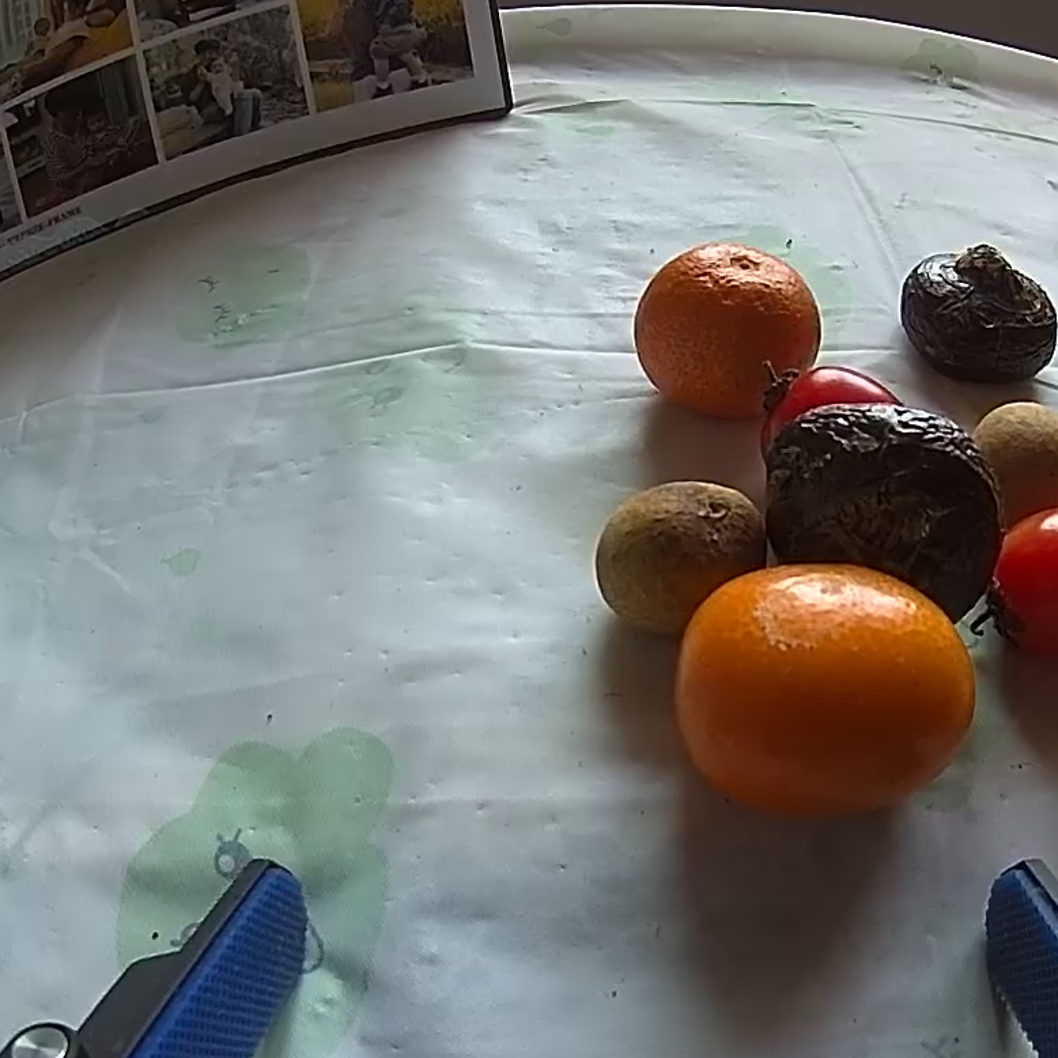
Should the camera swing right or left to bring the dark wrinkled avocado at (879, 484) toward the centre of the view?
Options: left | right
right
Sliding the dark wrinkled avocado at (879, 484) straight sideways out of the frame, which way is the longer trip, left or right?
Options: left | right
left
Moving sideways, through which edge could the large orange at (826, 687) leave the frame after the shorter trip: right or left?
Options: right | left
right
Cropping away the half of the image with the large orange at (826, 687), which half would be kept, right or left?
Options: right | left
left
